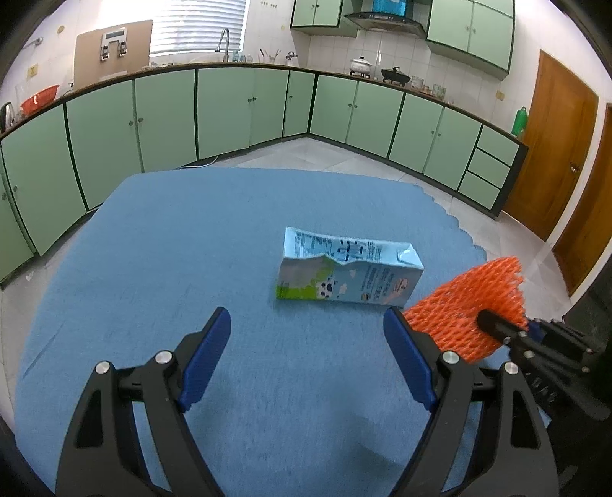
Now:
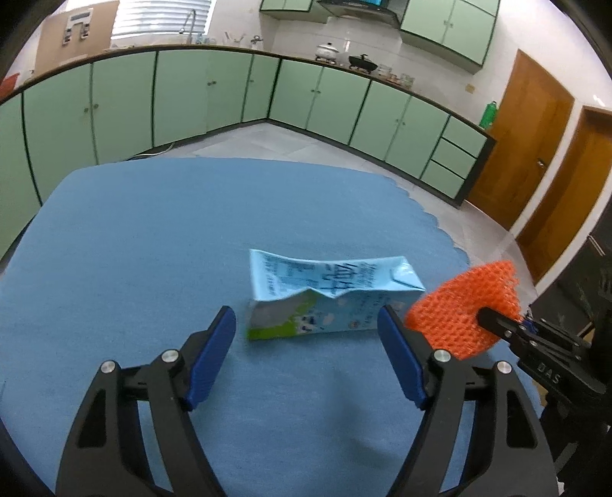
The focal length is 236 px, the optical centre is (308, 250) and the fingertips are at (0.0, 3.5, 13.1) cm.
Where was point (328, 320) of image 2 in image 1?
[343, 289]
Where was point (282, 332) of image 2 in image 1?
[305, 294]
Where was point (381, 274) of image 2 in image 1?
[387, 254]
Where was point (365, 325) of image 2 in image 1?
[375, 299]
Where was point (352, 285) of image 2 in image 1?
[361, 258]
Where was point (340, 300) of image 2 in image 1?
[351, 271]
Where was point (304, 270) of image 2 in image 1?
[323, 243]
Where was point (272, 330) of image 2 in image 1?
[297, 291]
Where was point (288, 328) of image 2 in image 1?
[310, 292]
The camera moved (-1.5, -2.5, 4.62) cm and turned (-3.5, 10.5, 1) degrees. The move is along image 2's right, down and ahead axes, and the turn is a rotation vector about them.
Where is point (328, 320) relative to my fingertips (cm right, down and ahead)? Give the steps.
Match in image 1: (343, 289)
Lens distortion: small
With the camera's turn undone = (343, 289) rotated by (3.5, -10.5, -1) degrees = (300, 274)
Disparity in y = 274 − 320 = -46 px
Pixels from centre = 274 − 250 = 24 px
Depth = (focal length × move down − pixels from centre × move ahead) / disparity = (236 × (-2.5) − 24 × 4.62) / (-46) = (-590 − 110.88) / (-46) = -700.88 / (-46) = 15.2 cm
Right of the camera = (x − centre x) × depth / focal length = (328 − 308) × 15.2 / 236 = 1.3 cm
Down from the camera = (y − centre y) × depth / focal length = (320 − 250) × 15.2 / 236 = 4.5 cm
Offset = (right, down, depth) − fingertips = (1.3, 4.5, 15.2) − (0.0, 3.5, 13.1) = (1.3, 1.0, 2.1) cm
If I closed now, would that point be between the fingertips? no
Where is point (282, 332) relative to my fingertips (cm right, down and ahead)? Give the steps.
Match in image 1: (305, 294)
Lens distortion: small
With the camera's turn undone = (305, 294) rotated by (3.5, -10.5, -1) degrees = (262, 280)
Disparity in y = 280 − 332 = -52 px
Pixels from centre = 280 − 250 = 30 px
Depth = (focal length × move down − pixels from centre × move ahead) / disparity = (236 × (-2.5) − 30 × 4.62) / (-52) = (-590 − 138.6) / (-52) = -728.6 / (-52) = 14.0 cm
Right of the camera ≈ -1.6 cm
Down from the camera ≈ 5.1 cm
Offset = (right, down, depth) − fingertips = (-1.6, 5.1, 14.0) − (0.0, 3.5, 13.1) = (-1.6, 1.6, 0.9) cm
If I closed now, would that point be between the fingertips? no
